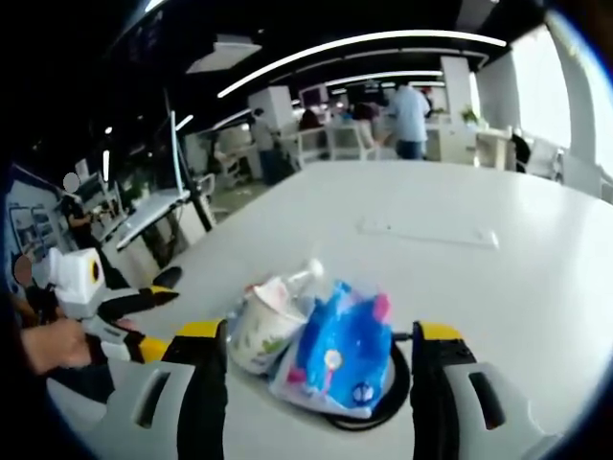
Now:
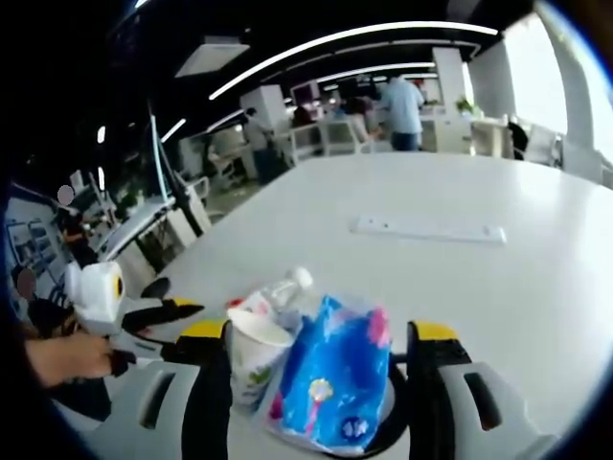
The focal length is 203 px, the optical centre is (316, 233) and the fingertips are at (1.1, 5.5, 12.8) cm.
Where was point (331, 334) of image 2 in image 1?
[343, 314]
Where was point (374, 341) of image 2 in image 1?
[378, 320]
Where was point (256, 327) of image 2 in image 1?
[275, 302]
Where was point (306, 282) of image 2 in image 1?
[318, 272]
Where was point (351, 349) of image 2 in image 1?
[360, 327]
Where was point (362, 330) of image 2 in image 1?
[369, 310]
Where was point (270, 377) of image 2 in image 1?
[283, 348]
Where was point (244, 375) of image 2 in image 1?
[258, 341]
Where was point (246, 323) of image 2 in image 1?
[267, 297]
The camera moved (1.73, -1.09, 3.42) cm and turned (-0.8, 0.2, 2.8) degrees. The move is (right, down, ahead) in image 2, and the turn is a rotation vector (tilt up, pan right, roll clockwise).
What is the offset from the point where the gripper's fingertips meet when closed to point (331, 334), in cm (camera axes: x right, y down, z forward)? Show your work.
Same point in image 1: (343, 314)
Lens distortion: too large to triangulate
Depth by eye ≈ 15.9 cm
Right of the camera ≈ 1.3 cm
Down from the camera ≈ 8.7 cm
Offset = (right, down, depth) − fingertips = (1.3, 8.7, 15.9) − (1.1, 5.5, 12.8) = (0.2, 3.2, 3.1) cm
Between the fingers? no
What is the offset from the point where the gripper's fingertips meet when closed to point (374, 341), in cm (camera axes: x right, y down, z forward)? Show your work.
Same point in image 1: (378, 320)
Lens distortion: too large to triangulate
Depth by eye ≈ 14.7 cm
Right of the camera ≈ 4.8 cm
Down from the camera ≈ 9.0 cm
Offset = (right, down, depth) − fingertips = (4.8, 9.0, 14.7) − (1.1, 5.5, 12.8) = (3.7, 3.5, 1.9) cm
Between the fingers? no
